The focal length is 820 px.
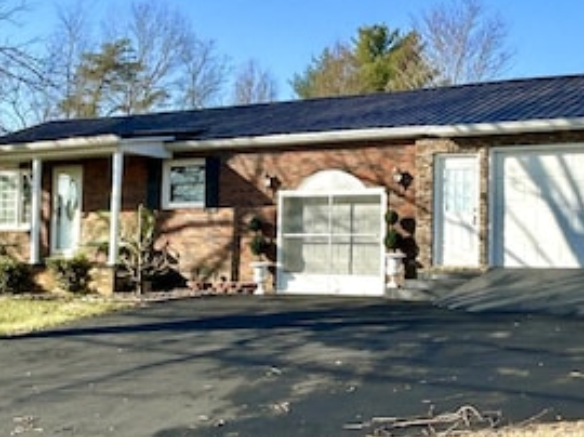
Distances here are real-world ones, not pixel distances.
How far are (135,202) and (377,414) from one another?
11.8 metres

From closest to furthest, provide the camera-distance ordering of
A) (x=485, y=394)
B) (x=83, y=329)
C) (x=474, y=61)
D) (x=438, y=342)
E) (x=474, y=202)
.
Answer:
1. (x=485, y=394)
2. (x=438, y=342)
3. (x=83, y=329)
4. (x=474, y=202)
5. (x=474, y=61)

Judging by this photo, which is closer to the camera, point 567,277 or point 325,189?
point 567,277

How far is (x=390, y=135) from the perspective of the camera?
47.8 feet

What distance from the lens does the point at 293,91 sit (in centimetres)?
3941

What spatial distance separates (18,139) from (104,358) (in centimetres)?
1264

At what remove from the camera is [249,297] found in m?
14.4

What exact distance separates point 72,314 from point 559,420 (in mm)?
8687

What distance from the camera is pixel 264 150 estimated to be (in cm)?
1593

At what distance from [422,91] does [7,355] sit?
37.0ft

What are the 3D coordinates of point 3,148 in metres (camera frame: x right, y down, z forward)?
(-6.30, -1.54, 18.12)

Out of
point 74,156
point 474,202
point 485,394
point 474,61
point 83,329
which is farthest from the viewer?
point 474,61

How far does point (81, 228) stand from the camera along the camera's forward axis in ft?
58.2

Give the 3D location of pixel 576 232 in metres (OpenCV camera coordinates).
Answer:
(4.56, 0.22, 13.09)

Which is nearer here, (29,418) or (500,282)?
(29,418)

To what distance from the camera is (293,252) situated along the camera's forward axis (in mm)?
15471

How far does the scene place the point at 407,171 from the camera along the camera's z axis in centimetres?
1447

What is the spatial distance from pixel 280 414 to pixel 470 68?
93.0 feet

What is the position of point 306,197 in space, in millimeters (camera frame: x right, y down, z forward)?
(275, -388, 15447)

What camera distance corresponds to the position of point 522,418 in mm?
5704

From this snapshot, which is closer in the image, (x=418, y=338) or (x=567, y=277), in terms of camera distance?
(x=418, y=338)

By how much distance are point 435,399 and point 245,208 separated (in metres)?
9.88

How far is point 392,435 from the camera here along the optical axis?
547cm
